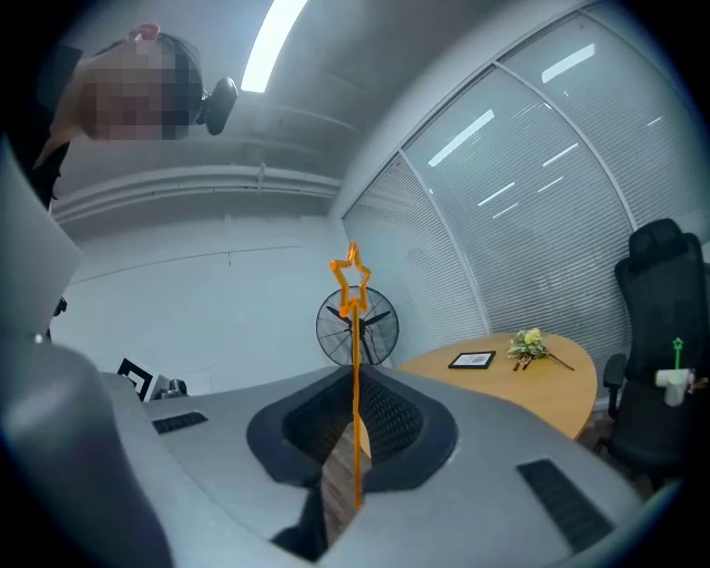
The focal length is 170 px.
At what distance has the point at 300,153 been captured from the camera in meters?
1.795

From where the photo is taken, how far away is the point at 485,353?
688 millimetres

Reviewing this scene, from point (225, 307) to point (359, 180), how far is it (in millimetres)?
1920

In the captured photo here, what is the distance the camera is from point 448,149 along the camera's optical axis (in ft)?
3.085

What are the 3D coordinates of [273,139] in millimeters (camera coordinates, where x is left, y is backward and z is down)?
(994, -1529, -1744)

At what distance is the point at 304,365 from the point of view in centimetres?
152.7

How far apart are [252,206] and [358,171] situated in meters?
1.366

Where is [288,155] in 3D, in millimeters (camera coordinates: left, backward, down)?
(858, -1766, -1642)

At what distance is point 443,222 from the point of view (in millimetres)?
1119

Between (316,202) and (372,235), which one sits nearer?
(372,235)

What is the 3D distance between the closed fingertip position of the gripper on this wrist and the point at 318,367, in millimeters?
1726

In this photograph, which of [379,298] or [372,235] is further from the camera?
[372,235]

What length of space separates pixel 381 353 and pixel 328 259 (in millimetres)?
1264

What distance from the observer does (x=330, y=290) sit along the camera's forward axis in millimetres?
1936

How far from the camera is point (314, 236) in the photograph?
2.098 m

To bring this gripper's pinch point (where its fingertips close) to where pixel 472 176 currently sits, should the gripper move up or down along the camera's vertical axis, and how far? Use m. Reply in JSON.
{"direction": "up", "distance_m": 0.768}

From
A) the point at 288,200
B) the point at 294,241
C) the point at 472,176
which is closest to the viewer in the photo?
the point at 472,176

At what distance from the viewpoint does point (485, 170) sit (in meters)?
0.798

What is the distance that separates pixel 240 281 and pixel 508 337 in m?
2.182

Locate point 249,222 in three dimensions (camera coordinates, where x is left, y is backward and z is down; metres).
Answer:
(1.258, -1.719, -0.720)

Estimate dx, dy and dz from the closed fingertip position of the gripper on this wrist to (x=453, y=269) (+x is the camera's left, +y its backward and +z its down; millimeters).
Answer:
(-723, -1023, -159)

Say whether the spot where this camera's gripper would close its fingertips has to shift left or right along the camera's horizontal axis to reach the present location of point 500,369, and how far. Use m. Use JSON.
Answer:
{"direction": "right", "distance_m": 0.600}

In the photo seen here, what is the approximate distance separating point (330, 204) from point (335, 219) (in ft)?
0.876

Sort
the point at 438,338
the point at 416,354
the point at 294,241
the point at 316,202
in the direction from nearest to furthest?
1. the point at 438,338
2. the point at 416,354
3. the point at 294,241
4. the point at 316,202

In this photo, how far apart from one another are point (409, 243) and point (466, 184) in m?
0.639

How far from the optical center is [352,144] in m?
1.675

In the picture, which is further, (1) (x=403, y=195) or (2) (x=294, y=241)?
(2) (x=294, y=241)
